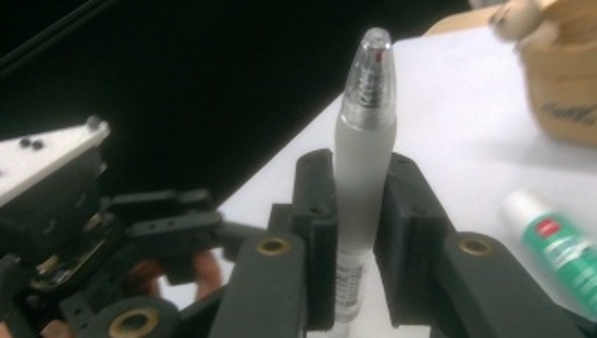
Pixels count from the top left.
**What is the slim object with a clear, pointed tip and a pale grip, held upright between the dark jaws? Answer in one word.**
Pen

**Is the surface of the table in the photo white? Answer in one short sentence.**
Yes, the table's surface is white.

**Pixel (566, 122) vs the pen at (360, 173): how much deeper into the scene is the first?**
15.3 centimeters

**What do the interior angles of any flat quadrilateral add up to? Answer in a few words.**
360 degrees

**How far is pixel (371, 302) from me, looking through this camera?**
25.9 centimeters

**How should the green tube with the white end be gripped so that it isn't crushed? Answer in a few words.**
Gently, around its middle

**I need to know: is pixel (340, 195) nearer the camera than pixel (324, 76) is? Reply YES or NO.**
YES

